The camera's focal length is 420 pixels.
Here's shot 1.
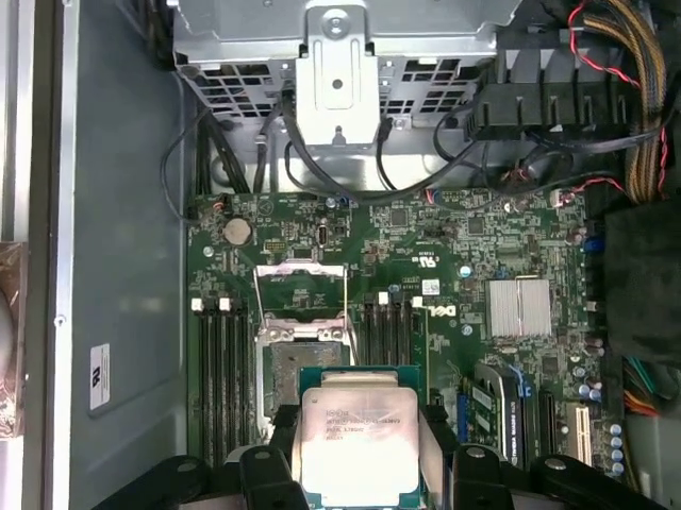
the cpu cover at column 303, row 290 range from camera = 0.320 m
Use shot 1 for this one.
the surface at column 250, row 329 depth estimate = 0.318 m
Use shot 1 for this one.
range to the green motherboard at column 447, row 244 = 0.320 m
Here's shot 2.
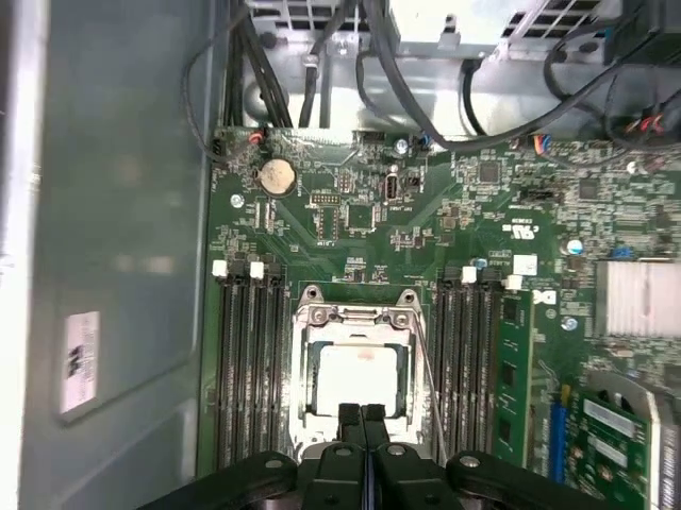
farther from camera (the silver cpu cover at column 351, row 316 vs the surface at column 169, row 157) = The silver cpu cover at column 351, row 316
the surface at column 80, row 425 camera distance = 0.137 m
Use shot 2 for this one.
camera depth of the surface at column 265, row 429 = 0.241 m
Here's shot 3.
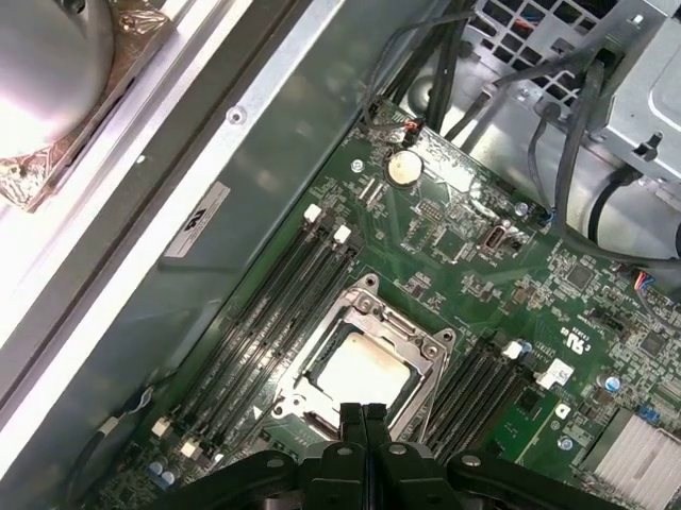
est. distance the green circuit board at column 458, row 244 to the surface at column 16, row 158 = 0.284 m
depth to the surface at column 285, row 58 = 0.105 m
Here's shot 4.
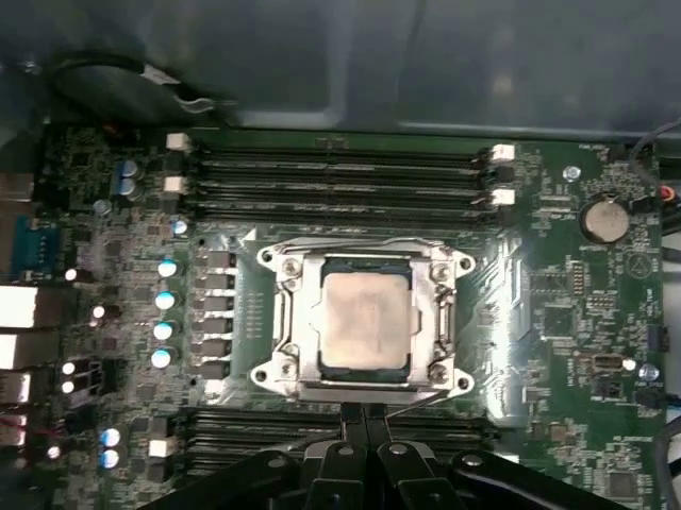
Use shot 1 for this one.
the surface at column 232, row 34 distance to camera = 0.249 m
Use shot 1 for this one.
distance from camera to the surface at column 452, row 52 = 0.249 m
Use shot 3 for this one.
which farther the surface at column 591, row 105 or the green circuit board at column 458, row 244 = The green circuit board at column 458, row 244
